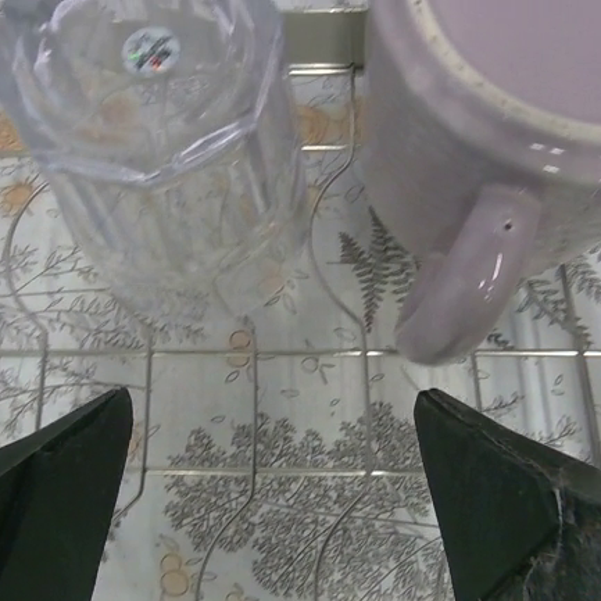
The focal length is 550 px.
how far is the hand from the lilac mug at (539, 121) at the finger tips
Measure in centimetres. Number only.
9.2
